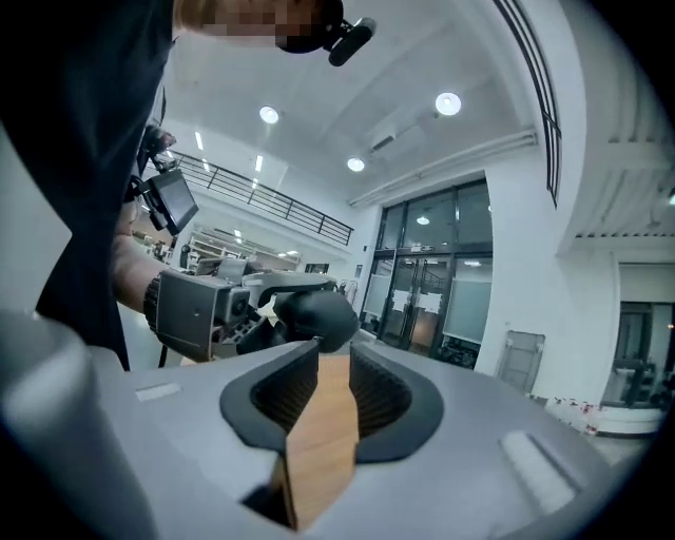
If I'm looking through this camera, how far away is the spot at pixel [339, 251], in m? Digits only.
5.25
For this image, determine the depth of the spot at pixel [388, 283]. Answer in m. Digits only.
4.25
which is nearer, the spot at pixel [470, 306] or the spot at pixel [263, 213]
spot at pixel [470, 306]
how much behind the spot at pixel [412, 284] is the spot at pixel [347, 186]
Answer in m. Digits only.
1.54
